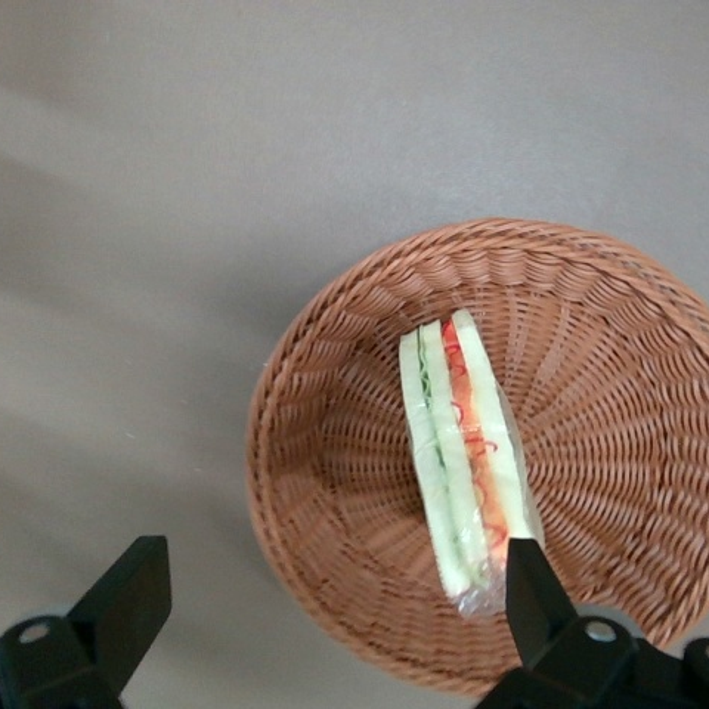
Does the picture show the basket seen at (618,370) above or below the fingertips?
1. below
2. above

2

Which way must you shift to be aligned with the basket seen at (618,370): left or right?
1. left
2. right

2

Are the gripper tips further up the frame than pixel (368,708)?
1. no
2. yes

2

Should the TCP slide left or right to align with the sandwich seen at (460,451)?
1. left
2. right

2

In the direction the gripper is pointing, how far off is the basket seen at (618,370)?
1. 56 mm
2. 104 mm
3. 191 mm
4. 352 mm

3

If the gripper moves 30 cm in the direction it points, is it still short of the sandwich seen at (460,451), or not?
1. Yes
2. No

2

